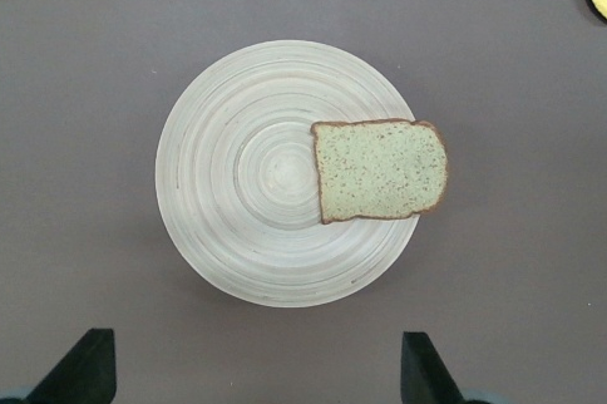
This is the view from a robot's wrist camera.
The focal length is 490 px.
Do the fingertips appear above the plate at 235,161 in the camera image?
No.
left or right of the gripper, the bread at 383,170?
I'd say right.
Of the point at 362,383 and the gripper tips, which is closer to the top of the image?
The gripper tips are nearer the top of the image than the point at 362,383.
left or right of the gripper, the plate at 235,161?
I'd say left.
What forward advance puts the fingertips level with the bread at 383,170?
About 37cm, forward only.
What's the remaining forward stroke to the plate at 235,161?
40cm in the pointing direction.
